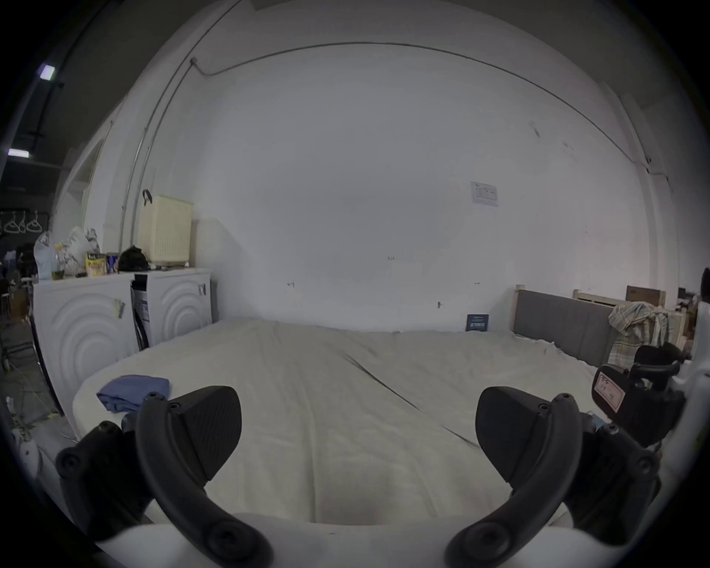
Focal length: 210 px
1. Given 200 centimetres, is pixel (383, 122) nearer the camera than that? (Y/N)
Y.
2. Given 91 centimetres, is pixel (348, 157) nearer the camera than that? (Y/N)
N.
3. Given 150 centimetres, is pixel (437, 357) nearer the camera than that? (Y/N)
Y.
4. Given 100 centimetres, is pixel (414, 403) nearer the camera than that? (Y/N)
Y.
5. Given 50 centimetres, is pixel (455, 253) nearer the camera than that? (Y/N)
N.
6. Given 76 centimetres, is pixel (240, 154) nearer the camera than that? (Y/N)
N.
